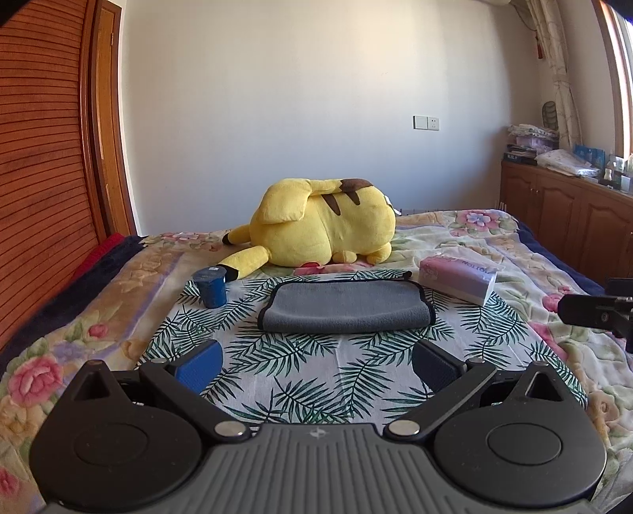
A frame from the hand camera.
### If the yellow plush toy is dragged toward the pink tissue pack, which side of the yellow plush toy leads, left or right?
right

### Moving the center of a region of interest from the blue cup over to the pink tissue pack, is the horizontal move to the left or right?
right

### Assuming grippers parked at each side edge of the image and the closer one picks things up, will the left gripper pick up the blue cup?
yes

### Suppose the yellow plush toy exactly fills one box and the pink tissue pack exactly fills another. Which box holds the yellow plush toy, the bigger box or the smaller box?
the bigger box

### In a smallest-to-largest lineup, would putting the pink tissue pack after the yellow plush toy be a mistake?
yes

